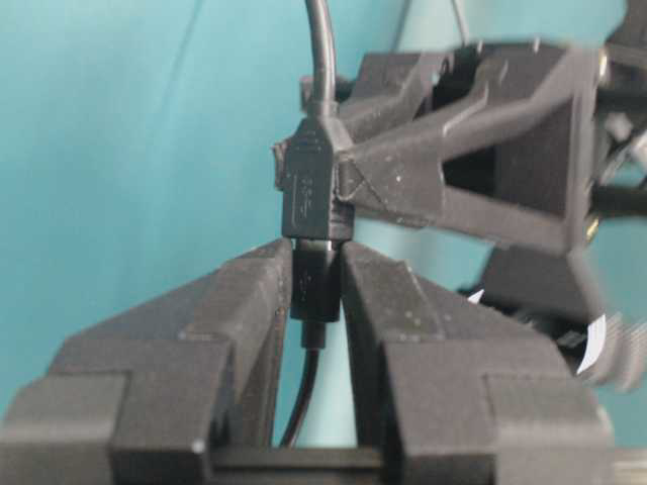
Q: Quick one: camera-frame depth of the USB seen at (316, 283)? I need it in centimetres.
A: 16.0
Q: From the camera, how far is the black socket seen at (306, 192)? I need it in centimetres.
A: 14.2
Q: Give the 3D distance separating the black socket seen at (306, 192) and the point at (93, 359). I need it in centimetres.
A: 7.2
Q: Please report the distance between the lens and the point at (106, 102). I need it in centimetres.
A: 28.3
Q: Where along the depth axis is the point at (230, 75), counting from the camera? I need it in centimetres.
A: 34.6
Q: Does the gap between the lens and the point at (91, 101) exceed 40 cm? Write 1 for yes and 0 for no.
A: 0
